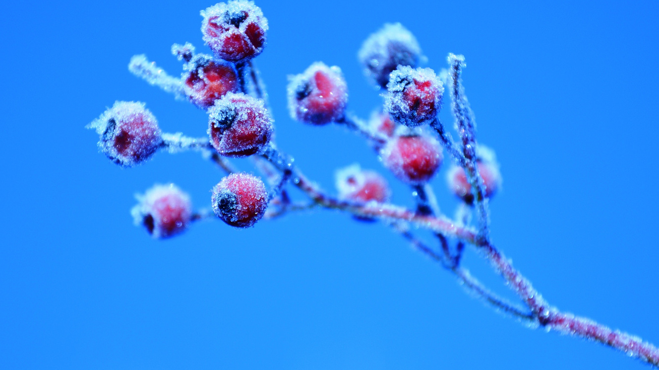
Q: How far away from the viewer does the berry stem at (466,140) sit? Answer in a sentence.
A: The berry stem at (466,140) lies at roughly 4 inches from the camera.
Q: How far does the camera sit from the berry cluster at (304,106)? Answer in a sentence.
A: The distance from the camera to the berry cluster at (304,106) is 4 inches.
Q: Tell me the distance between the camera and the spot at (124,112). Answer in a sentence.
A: The camera sees the spot at (124,112) at a depth of 4 inches.
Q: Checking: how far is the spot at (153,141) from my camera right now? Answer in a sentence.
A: The z-distance from the camera to the spot at (153,141) is 4 inches.
